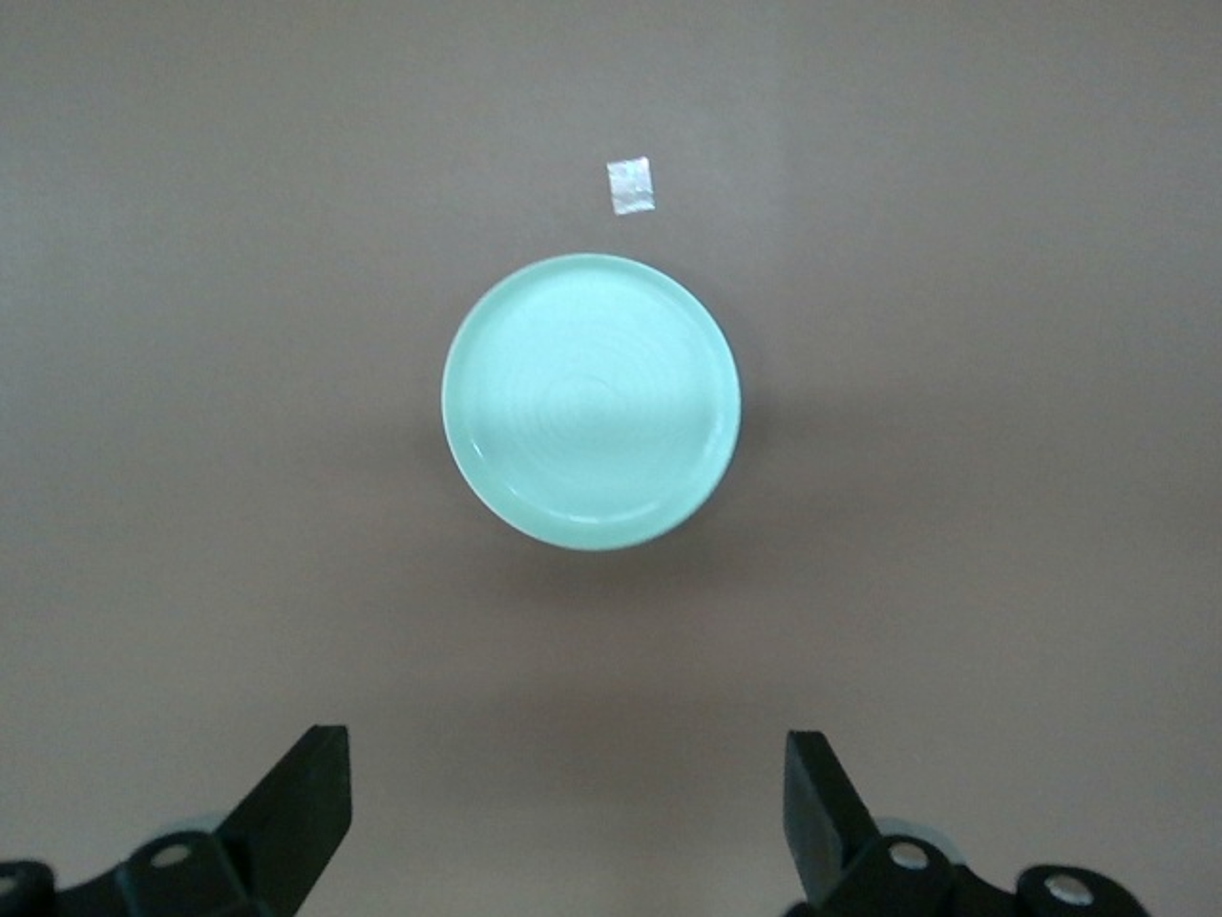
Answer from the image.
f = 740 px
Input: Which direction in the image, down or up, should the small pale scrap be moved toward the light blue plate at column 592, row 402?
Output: Down.
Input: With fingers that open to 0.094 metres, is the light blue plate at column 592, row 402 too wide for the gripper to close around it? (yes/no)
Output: Yes.
